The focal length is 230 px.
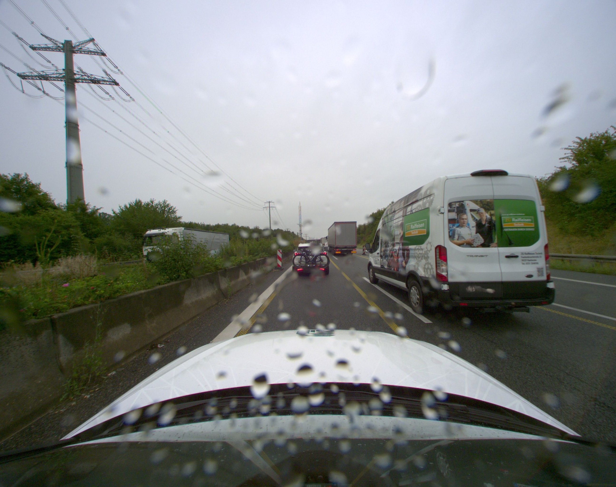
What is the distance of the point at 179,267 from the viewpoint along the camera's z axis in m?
5.10

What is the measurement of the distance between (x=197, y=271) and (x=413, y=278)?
15.9 ft

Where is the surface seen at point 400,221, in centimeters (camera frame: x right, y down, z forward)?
(223, -51, 583)

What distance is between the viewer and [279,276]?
36.0 ft

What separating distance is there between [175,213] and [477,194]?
140ft

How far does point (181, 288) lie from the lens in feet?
15.2

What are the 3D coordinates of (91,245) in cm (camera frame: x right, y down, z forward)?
(-2608, 41, 2725)

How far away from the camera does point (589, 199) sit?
1746 cm

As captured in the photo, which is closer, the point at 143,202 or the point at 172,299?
the point at 172,299

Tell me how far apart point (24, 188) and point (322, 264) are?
36.9 metres

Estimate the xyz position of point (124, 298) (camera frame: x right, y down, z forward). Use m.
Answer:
(-2.67, 0.79, 3.28)

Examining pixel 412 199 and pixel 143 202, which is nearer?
pixel 412 199

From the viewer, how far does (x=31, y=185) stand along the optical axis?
26391mm

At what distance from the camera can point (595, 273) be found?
9.92 meters

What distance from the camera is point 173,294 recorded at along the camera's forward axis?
442 centimetres

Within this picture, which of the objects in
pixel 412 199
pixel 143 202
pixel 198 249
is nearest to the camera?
pixel 412 199

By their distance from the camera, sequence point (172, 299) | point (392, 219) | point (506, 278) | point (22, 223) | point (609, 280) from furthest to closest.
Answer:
point (22, 223) > point (609, 280) > point (392, 219) > point (172, 299) > point (506, 278)

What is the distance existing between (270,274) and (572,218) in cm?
2389

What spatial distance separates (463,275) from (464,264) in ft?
0.58

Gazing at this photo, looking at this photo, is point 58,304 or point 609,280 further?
point 609,280

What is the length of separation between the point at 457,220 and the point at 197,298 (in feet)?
17.6

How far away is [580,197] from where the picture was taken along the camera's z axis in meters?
16.1

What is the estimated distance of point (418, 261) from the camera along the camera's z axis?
481 cm
